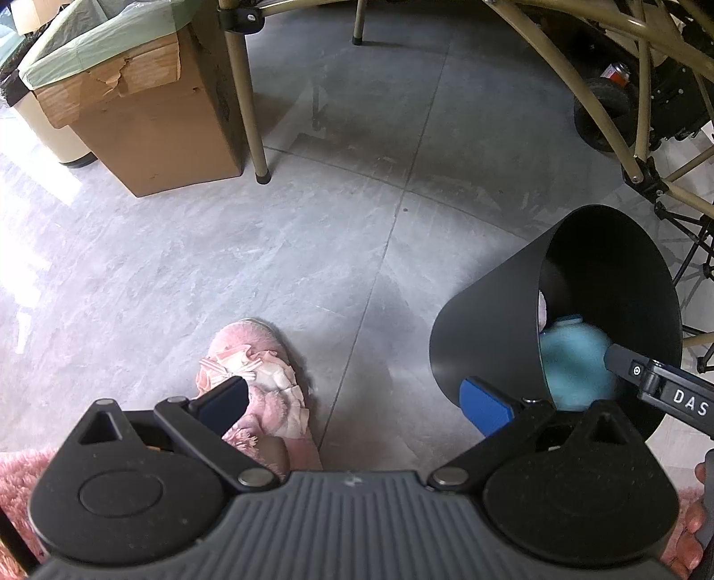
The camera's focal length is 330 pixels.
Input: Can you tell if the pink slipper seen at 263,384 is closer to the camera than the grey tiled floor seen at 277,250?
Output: yes
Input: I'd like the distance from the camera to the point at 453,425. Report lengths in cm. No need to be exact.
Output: Depth: 45 cm.
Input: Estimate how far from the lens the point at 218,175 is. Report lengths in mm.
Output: 478 mm, roughly.
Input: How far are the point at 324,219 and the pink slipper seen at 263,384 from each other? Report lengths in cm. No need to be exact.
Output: Around 26 cm.
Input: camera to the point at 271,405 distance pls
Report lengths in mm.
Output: That's 374 mm.
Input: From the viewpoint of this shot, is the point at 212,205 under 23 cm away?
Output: no
